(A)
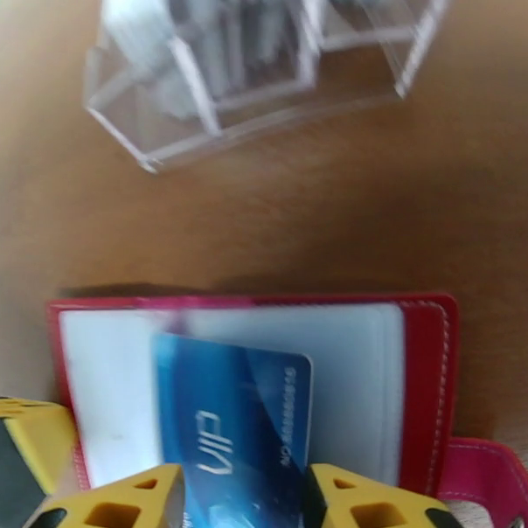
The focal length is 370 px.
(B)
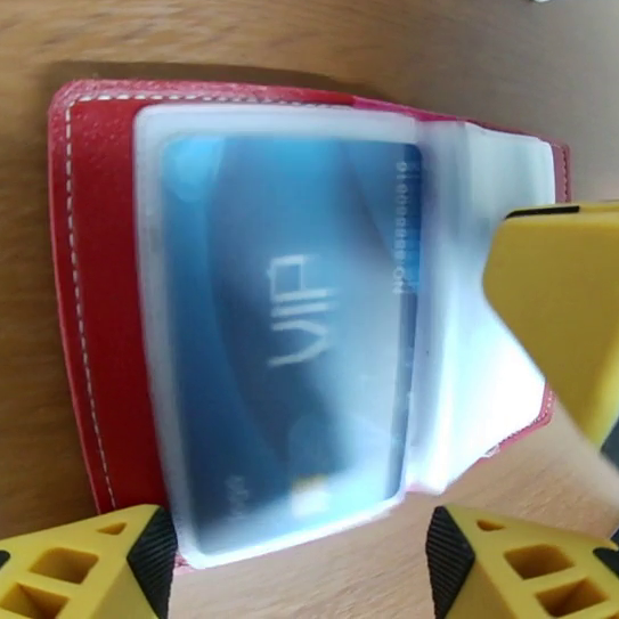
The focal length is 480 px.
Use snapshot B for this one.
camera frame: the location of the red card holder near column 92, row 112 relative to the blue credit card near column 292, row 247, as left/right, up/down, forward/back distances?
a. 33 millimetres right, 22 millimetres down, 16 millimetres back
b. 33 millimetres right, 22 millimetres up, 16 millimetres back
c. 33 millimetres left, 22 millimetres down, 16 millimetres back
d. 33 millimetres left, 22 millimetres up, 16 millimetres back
d. 33 millimetres left, 22 millimetres up, 16 millimetres back
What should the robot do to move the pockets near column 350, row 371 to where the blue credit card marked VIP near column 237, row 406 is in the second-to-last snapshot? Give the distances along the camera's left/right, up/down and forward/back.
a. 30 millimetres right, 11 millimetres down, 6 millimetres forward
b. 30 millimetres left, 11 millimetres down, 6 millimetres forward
b. 30 millimetres left, 11 millimetres down, 6 millimetres forward
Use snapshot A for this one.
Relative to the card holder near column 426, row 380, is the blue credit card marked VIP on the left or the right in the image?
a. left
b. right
a. left
